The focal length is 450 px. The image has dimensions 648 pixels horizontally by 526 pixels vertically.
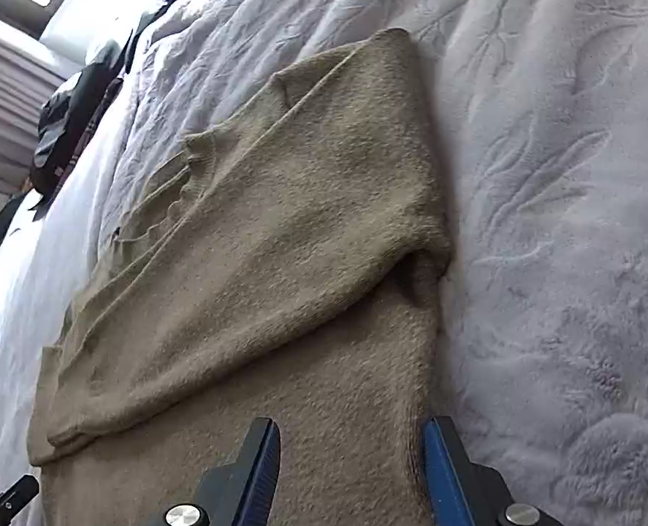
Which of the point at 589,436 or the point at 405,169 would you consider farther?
the point at 405,169

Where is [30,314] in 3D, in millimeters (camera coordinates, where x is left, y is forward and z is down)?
(440, 566, 63)

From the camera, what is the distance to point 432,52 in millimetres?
217

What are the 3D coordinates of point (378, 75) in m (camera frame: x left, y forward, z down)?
(-0.028, 0.223, -0.100)

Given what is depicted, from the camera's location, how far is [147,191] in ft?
1.263

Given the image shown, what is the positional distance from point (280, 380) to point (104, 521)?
0.188m

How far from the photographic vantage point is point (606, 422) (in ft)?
0.307

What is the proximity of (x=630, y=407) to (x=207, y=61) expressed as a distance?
45.1cm

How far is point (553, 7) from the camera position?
16.0 cm

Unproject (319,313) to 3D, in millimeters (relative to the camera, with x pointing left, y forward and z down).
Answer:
(2, 177, 20)

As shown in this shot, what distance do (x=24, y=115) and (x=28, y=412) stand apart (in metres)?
1.868

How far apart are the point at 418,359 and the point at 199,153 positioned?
0.276 meters

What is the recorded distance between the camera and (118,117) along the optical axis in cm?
66.1

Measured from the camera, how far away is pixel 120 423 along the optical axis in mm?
263

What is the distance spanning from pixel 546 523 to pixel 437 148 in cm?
15.7

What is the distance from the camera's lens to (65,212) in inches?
25.02

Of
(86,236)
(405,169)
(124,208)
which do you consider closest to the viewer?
(405,169)

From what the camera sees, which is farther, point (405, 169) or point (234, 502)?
point (405, 169)

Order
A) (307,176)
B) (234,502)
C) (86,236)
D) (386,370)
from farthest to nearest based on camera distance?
(86,236), (307,176), (386,370), (234,502)

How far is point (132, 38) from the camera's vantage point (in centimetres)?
82.6

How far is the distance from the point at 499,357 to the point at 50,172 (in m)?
0.934

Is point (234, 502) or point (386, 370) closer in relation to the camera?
point (234, 502)

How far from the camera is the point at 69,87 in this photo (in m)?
0.922
